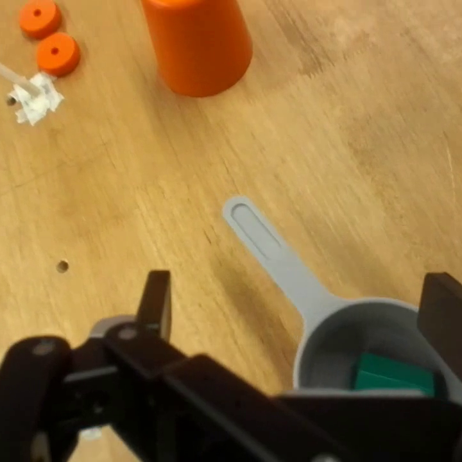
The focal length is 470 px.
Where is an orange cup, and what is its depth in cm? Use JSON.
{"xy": [200, 37], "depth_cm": 31.5}
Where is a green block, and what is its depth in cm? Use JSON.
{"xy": [382, 374], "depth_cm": 25.0}
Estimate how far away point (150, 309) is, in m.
0.13
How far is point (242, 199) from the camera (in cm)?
27.8
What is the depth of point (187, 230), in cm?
33.9
